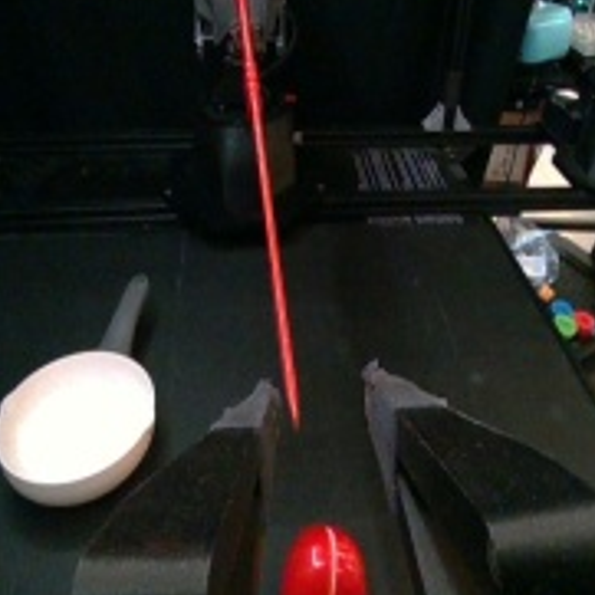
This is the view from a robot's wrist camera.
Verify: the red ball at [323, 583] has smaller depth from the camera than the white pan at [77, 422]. yep
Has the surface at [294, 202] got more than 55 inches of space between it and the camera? nope
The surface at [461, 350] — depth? 0.495 meters
